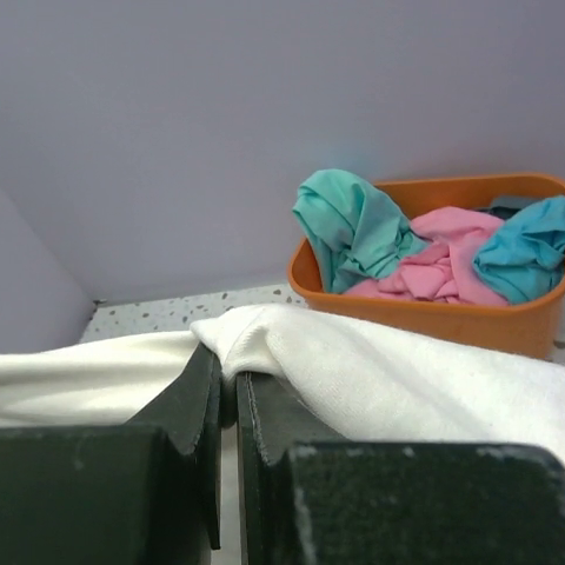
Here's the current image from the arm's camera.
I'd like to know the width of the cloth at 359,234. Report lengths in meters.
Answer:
0.161 meters.
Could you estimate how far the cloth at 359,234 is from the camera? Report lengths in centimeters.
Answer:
78.6 centimeters.
